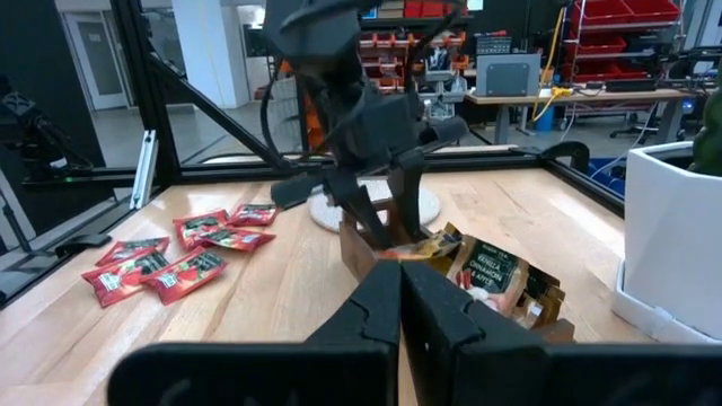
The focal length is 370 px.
Estimate the true distance between the point at (426, 222) and the point at (146, 70).
Answer:
534 mm
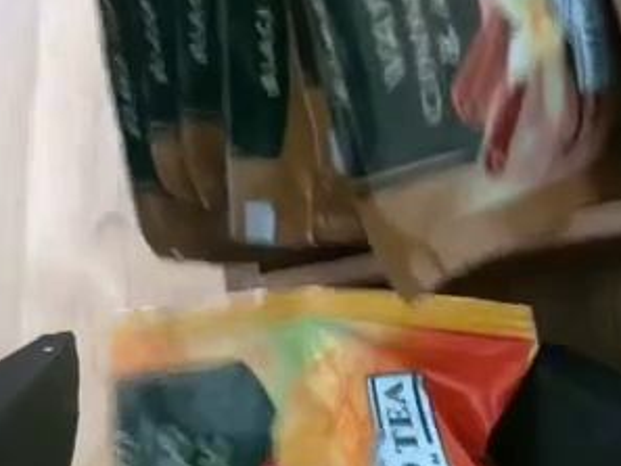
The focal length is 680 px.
Estimate the true distance between the point at (70, 111) and the point at (601, 270).
Answer:
172 mm
